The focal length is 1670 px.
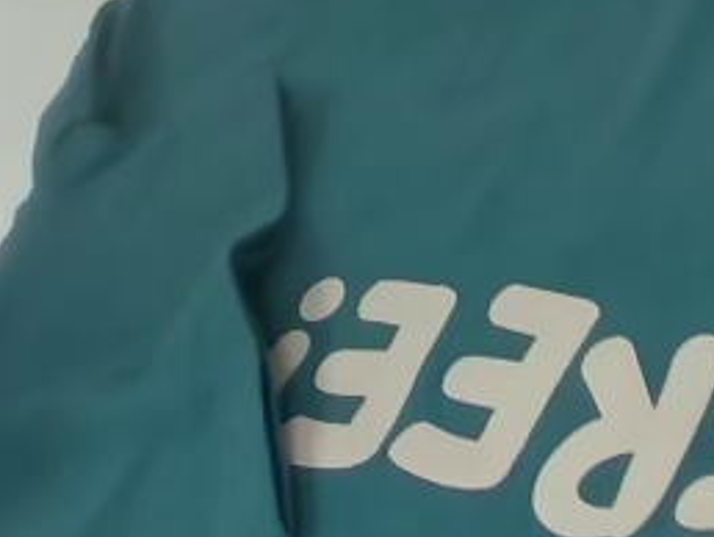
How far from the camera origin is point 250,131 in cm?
49.4

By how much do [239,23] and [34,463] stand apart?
0.169 m

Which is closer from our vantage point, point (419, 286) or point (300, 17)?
point (419, 286)

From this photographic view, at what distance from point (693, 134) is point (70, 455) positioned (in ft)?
0.589

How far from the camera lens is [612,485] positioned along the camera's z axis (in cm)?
33.1

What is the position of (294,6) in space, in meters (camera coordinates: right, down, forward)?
(-0.019, -0.082, 0.532)

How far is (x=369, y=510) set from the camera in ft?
1.207

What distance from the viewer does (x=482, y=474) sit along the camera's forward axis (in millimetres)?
355

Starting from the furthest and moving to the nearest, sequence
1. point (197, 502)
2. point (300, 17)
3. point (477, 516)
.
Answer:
point (300, 17)
point (197, 502)
point (477, 516)

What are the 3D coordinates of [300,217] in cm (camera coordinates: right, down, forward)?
(-1.5, -1.4, 45.8)

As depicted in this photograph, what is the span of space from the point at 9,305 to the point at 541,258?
0.185 metres

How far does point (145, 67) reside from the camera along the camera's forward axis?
0.557 meters

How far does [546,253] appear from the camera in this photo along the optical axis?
15.40 inches

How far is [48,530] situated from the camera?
1.393 feet

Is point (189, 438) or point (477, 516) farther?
point (189, 438)

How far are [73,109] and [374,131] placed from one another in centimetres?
12.7

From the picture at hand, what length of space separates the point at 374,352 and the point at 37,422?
0.350 feet

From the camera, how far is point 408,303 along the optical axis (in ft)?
1.339

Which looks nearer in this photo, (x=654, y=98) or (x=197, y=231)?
(x=654, y=98)

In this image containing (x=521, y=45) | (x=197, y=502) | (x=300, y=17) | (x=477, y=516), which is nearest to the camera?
(x=477, y=516)

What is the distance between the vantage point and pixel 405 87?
1.544ft

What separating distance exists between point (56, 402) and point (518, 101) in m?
0.148

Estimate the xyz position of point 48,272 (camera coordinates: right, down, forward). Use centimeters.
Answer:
(-9.1, 0.1, 50.5)
